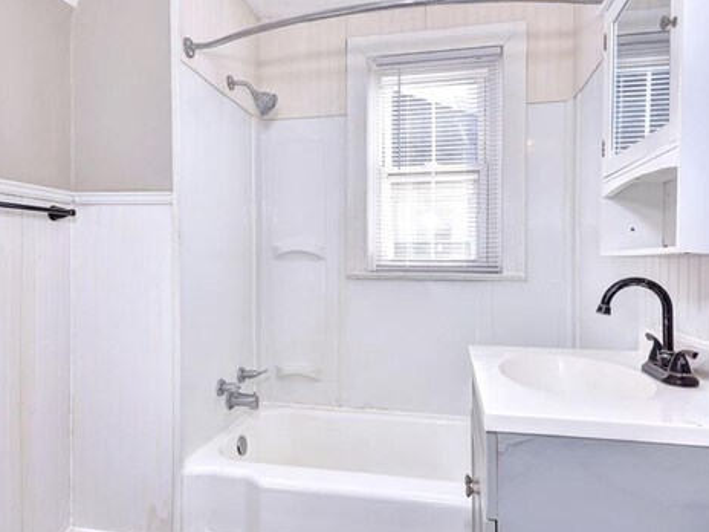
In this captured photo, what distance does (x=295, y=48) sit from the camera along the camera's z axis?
8.18 feet

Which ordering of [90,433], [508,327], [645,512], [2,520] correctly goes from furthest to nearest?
[508,327] → [90,433] → [2,520] → [645,512]

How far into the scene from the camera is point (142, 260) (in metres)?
1.79

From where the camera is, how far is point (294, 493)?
1.63 meters

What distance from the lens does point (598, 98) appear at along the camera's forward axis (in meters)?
1.86

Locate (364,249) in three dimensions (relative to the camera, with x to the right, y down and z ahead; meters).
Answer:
(0.05, -0.08, 2.38)

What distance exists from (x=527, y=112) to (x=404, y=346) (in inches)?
48.7

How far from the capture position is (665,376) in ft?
3.77

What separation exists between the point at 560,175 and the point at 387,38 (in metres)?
1.05

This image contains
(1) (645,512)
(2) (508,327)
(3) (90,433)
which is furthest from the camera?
(2) (508,327)

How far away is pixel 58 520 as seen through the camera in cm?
172

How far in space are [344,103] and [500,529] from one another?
6.72 feet

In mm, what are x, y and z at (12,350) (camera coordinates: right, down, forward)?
(-1143, 284, 1546)

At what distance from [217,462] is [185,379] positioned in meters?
0.35

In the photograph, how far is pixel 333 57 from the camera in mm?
2449

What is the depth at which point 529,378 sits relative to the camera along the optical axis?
58.2 inches

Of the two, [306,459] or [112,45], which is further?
[306,459]

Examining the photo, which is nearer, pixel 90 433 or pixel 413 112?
pixel 90 433

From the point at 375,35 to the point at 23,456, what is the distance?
7.61 ft

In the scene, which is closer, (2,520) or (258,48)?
(2,520)

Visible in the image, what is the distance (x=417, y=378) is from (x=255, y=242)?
3.54 feet

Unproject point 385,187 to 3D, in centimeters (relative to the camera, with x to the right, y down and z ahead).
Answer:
(15, -39, 238)

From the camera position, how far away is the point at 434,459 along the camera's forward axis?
2.24m
